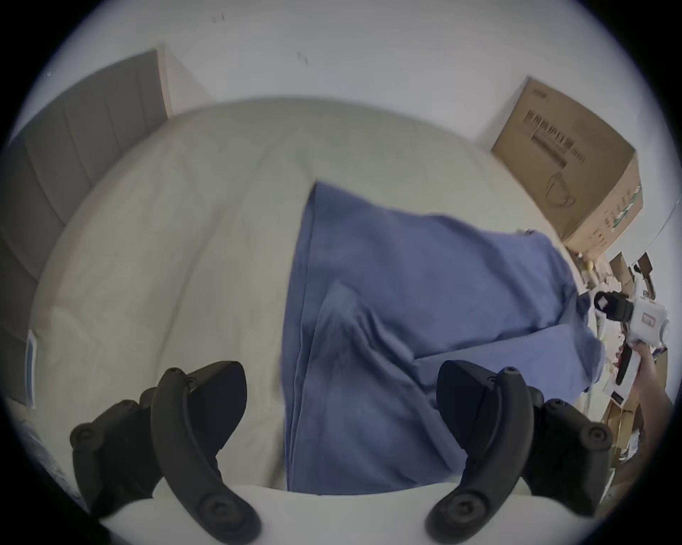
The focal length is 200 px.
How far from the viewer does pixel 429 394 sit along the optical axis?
14.4 cm

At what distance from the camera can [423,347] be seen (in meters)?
0.17

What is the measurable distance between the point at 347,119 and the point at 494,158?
0.73 m

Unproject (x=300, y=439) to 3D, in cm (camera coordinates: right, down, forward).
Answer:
(-3.1, 12.6, 11.7)

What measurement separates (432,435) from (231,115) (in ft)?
2.73

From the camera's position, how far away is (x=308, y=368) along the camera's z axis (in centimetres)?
14.8

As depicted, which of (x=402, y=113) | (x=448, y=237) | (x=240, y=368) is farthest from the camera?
(x=402, y=113)

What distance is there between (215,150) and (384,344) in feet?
1.46

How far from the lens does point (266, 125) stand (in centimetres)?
38.7

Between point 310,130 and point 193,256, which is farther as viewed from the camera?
point 310,130

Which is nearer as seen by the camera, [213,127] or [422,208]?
[422,208]

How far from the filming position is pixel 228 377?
2.89 inches

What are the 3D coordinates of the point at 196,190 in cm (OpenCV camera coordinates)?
(-21.7, -12.4, 23.7)

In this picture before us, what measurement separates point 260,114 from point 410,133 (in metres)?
0.45

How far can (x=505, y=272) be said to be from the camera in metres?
0.24

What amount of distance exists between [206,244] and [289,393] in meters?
0.18

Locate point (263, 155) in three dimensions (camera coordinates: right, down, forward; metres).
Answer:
(-0.138, -0.209, 0.301)

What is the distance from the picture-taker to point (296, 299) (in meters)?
0.18

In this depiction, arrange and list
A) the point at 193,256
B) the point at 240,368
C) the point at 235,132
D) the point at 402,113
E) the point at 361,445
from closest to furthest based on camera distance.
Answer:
the point at 240,368 → the point at 361,445 → the point at 193,256 → the point at 235,132 → the point at 402,113

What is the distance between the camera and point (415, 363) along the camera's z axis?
6.23 inches

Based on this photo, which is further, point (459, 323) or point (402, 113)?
point (402, 113)

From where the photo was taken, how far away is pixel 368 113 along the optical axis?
55.5 cm

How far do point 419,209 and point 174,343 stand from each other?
341 mm
